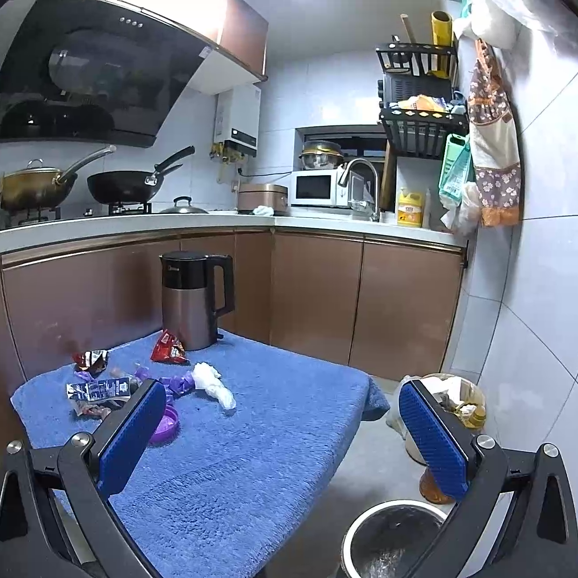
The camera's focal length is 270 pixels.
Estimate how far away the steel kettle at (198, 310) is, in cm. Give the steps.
True size ≈ 24.3 cm
Edge pixels: (197, 252), (199, 349)
Size in the image = √((199 − 197)² + (349 − 252)²) = 97 px
Distance = focal length × true size / size in the image = 270 × 24.3 / 97 = 67.6 cm
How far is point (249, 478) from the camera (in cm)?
31.0
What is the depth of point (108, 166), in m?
0.96
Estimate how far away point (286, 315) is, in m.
1.39
